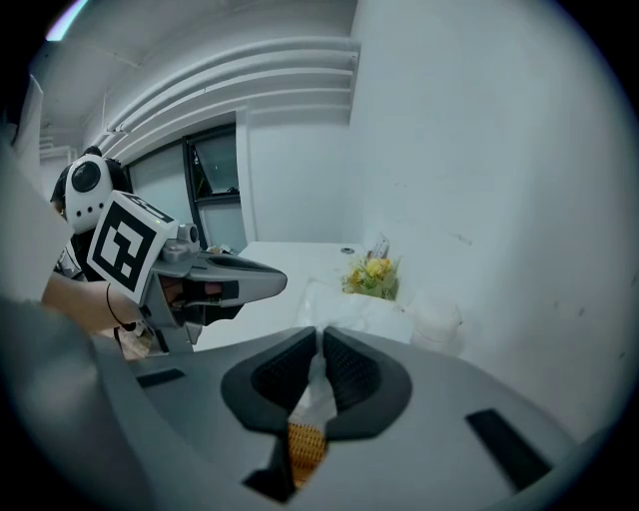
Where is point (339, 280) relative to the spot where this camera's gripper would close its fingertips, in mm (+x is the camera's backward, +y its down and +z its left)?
(-385, 47, -63)

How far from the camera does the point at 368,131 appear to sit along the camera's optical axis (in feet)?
2.020

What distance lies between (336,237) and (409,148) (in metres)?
1.187

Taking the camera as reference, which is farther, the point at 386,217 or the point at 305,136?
the point at 305,136

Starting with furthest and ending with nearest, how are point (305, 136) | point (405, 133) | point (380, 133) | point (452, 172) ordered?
point (305, 136), point (380, 133), point (405, 133), point (452, 172)

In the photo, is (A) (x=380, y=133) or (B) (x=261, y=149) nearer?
(A) (x=380, y=133)

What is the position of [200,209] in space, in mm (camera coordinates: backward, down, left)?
(-1497, -510, 1496)

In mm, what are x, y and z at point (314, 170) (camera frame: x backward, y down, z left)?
(-1219, -706, 80)

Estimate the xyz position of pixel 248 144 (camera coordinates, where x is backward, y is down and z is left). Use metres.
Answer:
(-1.081, -0.942, 0.661)

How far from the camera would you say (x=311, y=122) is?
3.443ft

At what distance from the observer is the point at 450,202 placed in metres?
0.209

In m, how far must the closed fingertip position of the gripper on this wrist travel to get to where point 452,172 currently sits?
0.312

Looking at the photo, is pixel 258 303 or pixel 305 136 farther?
pixel 305 136

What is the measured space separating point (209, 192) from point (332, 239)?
5.392ft

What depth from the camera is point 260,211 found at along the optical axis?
134.4 centimetres

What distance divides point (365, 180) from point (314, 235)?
850 millimetres

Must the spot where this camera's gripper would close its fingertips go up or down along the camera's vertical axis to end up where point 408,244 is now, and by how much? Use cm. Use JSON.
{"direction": "up", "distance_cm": 7.1}

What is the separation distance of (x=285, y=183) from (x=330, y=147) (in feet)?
1.676

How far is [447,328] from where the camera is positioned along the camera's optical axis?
0.355 feet

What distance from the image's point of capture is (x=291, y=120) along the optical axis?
103.1 cm

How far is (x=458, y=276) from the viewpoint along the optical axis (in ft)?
0.631

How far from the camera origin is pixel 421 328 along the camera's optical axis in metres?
0.121

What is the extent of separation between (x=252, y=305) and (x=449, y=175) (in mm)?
538

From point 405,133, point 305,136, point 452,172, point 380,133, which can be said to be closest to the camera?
point 452,172

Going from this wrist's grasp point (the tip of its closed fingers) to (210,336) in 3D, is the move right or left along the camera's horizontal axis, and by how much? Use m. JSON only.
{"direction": "left", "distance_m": 0.256}

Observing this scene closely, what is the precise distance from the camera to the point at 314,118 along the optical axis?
1.035m

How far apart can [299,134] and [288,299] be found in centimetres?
133.0
